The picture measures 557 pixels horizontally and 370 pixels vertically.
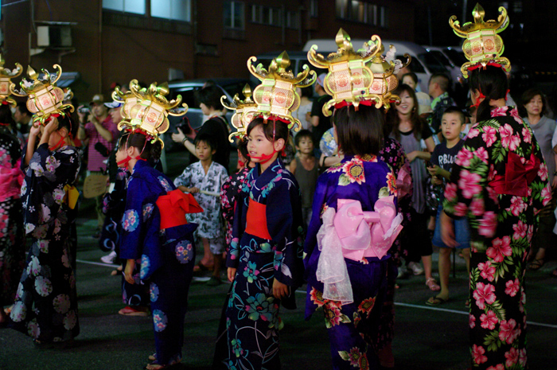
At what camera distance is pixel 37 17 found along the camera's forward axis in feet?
38.9

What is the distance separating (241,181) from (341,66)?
167cm

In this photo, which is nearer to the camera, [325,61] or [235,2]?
[325,61]

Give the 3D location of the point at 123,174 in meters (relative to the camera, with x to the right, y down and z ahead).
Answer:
(-1.46, -0.10, 5.21)

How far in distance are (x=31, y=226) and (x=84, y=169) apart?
9659 millimetres

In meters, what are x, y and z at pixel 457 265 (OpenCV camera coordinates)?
(2.15, 0.96, 6.64)

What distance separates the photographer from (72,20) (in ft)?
45.6

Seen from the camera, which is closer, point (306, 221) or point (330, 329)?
point (330, 329)

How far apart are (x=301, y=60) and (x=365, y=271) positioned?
1012 centimetres

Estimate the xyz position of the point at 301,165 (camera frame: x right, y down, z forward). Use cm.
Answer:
(28, -23, 665)

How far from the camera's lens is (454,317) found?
4.75 m

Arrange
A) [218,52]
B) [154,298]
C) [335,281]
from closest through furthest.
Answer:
[335,281] → [154,298] → [218,52]

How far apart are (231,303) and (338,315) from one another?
2.46 feet

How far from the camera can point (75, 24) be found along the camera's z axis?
566 inches

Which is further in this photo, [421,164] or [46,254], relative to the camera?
[421,164]

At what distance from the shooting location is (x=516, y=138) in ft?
10.4

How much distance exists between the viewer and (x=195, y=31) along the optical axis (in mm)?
18750

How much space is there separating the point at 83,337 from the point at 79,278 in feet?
6.44

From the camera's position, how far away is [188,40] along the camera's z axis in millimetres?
18625

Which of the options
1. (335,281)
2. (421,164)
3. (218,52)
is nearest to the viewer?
(335,281)

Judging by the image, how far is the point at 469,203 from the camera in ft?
10.3

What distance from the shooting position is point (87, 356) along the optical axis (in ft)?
13.2

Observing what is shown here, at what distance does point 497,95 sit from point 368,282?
4.65ft
